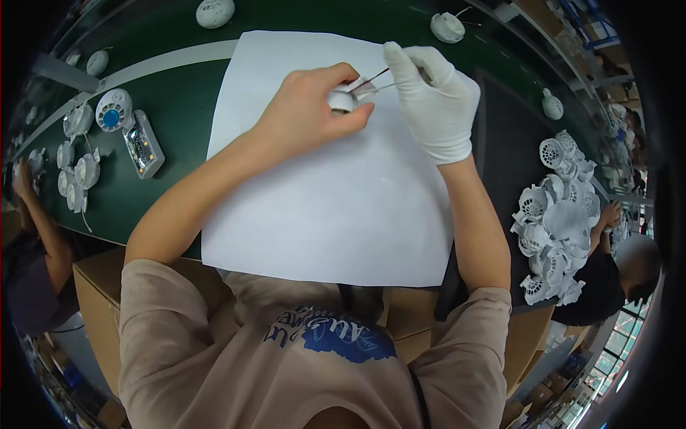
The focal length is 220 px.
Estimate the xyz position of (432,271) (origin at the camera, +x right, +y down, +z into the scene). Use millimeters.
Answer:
(151, 82, 310)

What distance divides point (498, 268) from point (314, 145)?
0.898 ft

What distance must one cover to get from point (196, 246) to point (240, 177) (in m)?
0.162

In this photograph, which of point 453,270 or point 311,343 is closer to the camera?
point 311,343

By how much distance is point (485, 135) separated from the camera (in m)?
0.263

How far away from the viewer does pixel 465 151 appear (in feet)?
0.613

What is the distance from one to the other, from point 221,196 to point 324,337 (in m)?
0.197

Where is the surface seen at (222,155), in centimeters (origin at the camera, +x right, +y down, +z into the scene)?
(-11.0, -6.3, 19.1)

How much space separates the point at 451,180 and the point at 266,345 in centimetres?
28.6

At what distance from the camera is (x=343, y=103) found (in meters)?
0.193

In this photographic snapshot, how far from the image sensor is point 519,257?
31.6 cm

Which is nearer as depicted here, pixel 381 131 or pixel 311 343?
pixel 311 343

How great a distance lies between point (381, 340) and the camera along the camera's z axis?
0.250 meters

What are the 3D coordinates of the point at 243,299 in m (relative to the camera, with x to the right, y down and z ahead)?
(-0.203, 0.180, 0.437)

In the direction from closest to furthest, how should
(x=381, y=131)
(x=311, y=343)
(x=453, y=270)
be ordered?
1. (x=311, y=343)
2. (x=381, y=131)
3. (x=453, y=270)

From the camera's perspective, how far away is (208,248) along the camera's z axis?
0.266 metres

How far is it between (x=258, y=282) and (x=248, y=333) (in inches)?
8.18

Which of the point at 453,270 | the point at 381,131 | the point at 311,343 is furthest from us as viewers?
the point at 453,270

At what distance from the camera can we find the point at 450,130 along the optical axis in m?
0.166

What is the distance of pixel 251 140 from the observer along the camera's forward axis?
18.9 cm

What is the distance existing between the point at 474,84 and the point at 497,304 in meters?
0.252

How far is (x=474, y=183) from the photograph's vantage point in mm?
202
